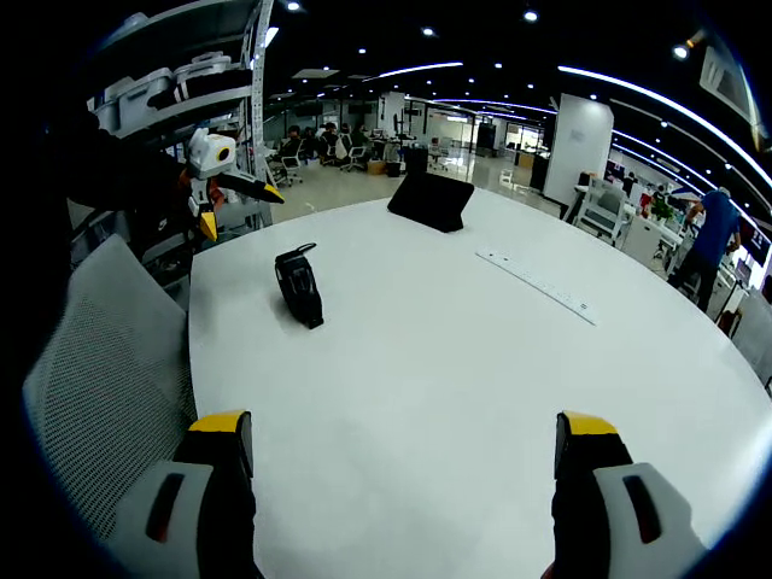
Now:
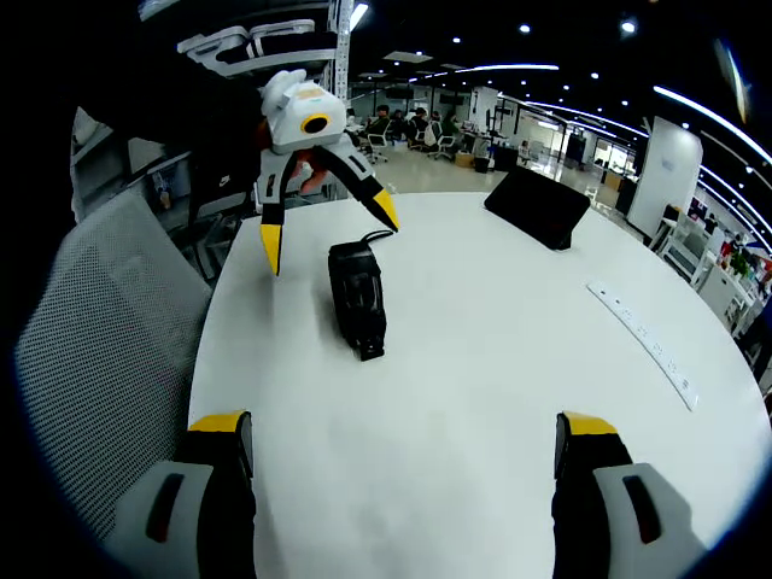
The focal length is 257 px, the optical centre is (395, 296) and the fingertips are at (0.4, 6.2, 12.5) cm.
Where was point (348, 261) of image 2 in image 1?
[289, 262]
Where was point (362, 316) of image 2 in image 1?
[305, 298]
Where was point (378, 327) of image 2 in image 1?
[317, 305]
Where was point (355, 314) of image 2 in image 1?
[300, 297]
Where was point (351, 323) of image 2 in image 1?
[300, 307]
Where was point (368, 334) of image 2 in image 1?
[311, 310]
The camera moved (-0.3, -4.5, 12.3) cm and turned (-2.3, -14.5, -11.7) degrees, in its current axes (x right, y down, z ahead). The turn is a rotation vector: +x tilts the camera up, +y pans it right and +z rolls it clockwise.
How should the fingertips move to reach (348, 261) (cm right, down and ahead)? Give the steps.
In image 1: (289, 262)
Lens distortion: too large to triangulate
Estimated depth ≈ 22.3 cm
Right of the camera = (x − centre x) × depth ÷ focal length = (348 − 395) × 22.3 ÷ 257 = -4.1 cm
Down from the camera = (y − centre y) × depth ÷ focal length = (261 − 296) × 22.3 ÷ 257 = -3.0 cm
From the fingertips = (right, down, depth) − fingertips = (-4.1, -3.0, 22.3) − (0.4, 6.2, 12.5) = (-4.5, -9.2, 9.8) cm
Between the fingers? no
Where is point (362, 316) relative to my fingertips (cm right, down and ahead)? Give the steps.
In image 1: (305, 298)
Lens distortion: small
With the camera's turn undone = (305, 298) rotated by (2.3, 14.5, 11.7) degrees = (375, 277)
Parallax in y = 277 − 316 = -39 px
Pixels from centre = 277 − 296 = -19 px
Depth = (focal length × move down − pixels from centre × move ahead) ÷ parallax = (257 × (-4.5) − (-19) × 12.3) ÷ (-39) = (-1156.5 − (-233.7)) ÷ (-39) = -922.8 ÷ (-39) = 23.7 cm
Right of the camera = (x − centre x) × depth ÷ focal length = (362 − 395) × 23.7 ÷ 257 = -3.0 cm
Down from the camera = (y − centre y) × depth ÷ focal length = (316 − 296) × 23.7 ÷ 257 = 1.8 cm
From the fingertips = (right, down, depth) − fingertips = (-3.0, 1.8, 23.7) − (0.4, 6.2, 12.5) = (-3.4, -4.4, 11.2) cm
Between the fingers? no
